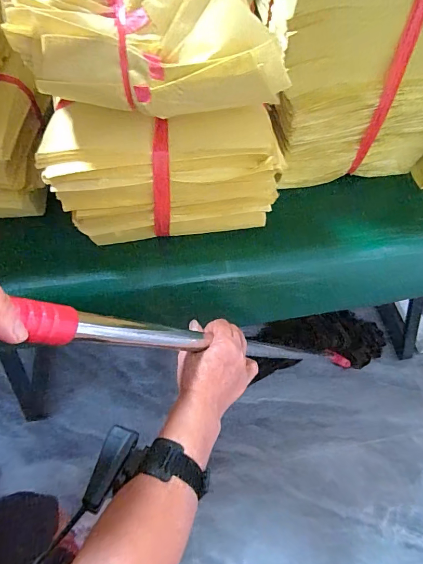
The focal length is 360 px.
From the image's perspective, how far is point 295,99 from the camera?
0.451 metres

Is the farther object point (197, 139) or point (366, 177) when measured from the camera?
point (366, 177)

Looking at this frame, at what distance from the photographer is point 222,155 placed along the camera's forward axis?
392mm

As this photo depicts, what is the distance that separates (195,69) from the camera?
0.281 metres

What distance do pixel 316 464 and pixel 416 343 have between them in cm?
51.1

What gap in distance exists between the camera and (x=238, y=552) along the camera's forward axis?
1.010m

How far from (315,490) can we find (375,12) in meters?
1.120

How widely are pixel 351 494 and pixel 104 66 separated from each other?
1.181 metres

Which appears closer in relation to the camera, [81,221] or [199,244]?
[81,221]

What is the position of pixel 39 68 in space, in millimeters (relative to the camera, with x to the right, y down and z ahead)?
(-147, -187, 302)

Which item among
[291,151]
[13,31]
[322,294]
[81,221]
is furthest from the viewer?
[322,294]

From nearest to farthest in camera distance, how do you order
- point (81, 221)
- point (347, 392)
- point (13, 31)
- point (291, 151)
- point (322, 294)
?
point (13, 31) → point (81, 221) → point (291, 151) → point (322, 294) → point (347, 392)

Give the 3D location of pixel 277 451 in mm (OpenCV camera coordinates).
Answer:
(198, 479, 1117)

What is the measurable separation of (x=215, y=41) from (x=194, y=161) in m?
0.135

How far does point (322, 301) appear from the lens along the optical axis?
0.608m

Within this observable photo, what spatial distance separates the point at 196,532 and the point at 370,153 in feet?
3.341

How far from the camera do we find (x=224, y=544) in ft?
3.350

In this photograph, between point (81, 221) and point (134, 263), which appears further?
point (134, 263)

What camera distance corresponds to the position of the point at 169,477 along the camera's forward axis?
0.347 meters

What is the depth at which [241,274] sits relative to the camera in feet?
1.760

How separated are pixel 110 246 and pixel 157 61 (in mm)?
314

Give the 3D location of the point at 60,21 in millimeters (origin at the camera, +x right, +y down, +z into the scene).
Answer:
(-119, -209, 273)

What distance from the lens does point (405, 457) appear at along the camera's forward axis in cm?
109.9
